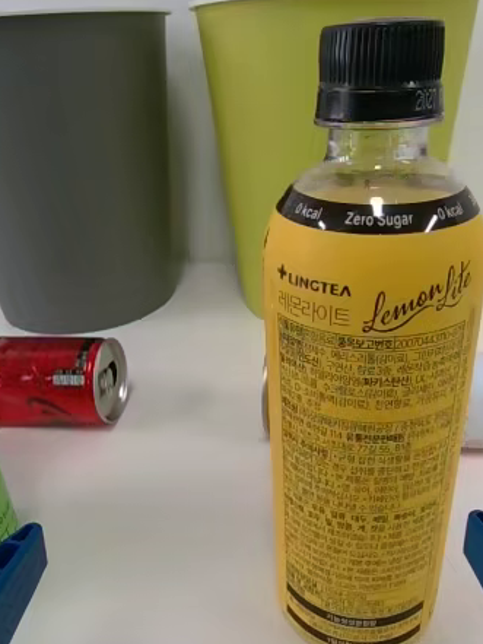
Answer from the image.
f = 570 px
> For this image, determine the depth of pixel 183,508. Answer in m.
Roughly 0.288 m
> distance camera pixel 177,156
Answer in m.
Roughly 0.554 m
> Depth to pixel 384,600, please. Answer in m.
Roughly 0.187 m
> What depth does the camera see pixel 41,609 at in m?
Roughly 0.238 m
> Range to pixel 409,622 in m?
Roughly 0.199 m
